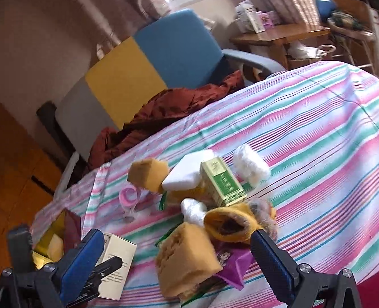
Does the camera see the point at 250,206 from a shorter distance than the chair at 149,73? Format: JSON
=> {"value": true}
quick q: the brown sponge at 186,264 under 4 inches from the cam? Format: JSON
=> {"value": false}
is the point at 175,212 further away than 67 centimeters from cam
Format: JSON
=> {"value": false}
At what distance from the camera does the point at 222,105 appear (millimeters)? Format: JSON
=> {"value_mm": 436}
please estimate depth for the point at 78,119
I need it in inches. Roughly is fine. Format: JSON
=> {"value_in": 38}
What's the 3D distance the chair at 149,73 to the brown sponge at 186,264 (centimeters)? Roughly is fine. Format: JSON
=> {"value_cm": 95}
